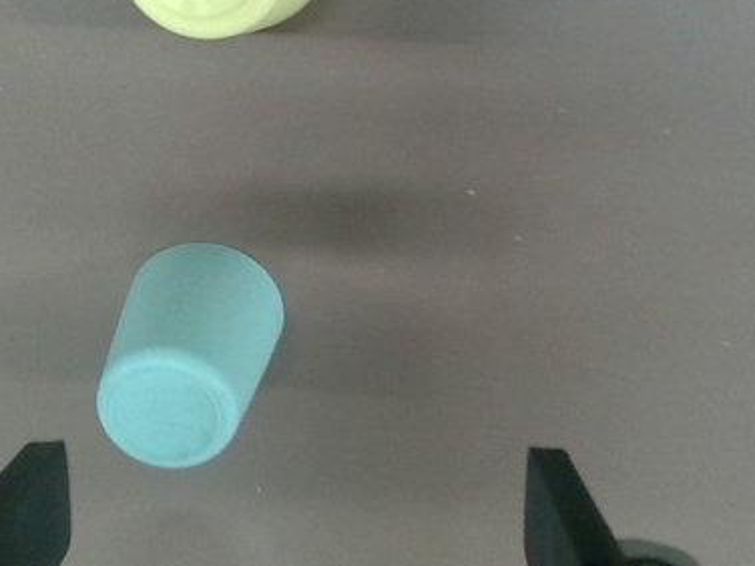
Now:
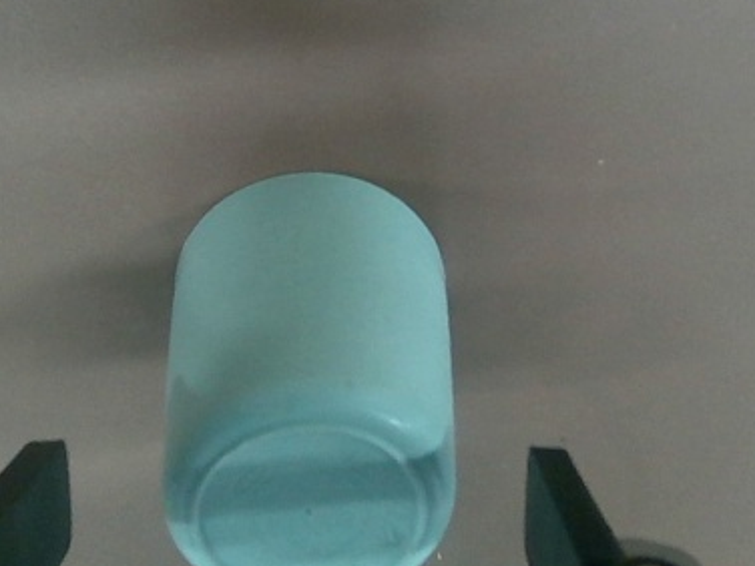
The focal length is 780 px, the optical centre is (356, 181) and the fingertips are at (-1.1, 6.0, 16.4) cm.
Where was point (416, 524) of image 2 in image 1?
[216, 431]
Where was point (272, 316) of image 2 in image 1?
[168, 316]
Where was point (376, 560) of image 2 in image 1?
[193, 445]
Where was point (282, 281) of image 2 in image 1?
[179, 302]
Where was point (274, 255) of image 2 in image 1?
[179, 287]
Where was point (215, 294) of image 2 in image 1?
[145, 301]
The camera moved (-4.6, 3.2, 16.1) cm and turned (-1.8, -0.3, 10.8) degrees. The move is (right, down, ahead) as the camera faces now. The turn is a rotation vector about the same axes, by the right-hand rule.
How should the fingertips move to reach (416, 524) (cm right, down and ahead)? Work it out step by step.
In image 1: (216, 431)
Lens distortion: small
With the camera's turn undone = (216, 431) rotated by (1.8, 0.3, -10.8) degrees = (268, 425)
Parallax in x = 268 - 416 = -148 px
Pixels from centre = 268 - 356 = -88 px
Depth = (focal length * move right - pixels from centre * move ahead) / parallax = (780 * (-4.6) - (-88) * 16.1) / (-148) = (-3588 - (-1416.8)) / (-148) = -2171.2 / (-148) = 14.7 cm
Right of the camera = (x - centre x) * depth / focal length = (416 - 356) * 14.7 / 780 = 1.1 cm
Down from the camera = (y - centre y) * depth / focal length = (524 - 181) * 14.7 / 780 = 6.5 cm
Offset = (right, down, depth) - fingertips = (1.1, 6.5, 14.7) - (-1.1, 6.0, 16.4) = (2.2, 0.5, -1.7) cm
Is that point where the fingertips would close? maybe
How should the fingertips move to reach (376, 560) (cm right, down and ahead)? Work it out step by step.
In image 1: (193, 445)
Lens distortion: small
With the camera's turn undone = (193, 445) rotated by (1.8, 0.3, -10.8) degrees = (248, 443)
Parallax in x = 248 - 376 = -128 px
Pixels from centre = 248 - 356 = -108 px
Depth = (focal length * move right - pixels from centre * move ahead) / parallax = (780 * (-4.6) - (-108) * 16.1) / (-128) = (-3588 - (-1738.8)) / (-128) = -1849.2 / (-128) = 14.4 cm
Right of the camera = (x - centre x) * depth / focal length = (376 - 356) * 14.4 / 780 = 0.4 cm
Down from the camera = (y - centre y) * depth / focal length = (560 - 181) * 14.4 / 780 = 7.0 cm
Offset = (right, down, depth) - fingertips = (0.4, 7.0, 14.4) - (-1.1, 6.0, 16.4) = (1.5, 1.0, -2.0) cm
Is that point where the fingertips would close? yes
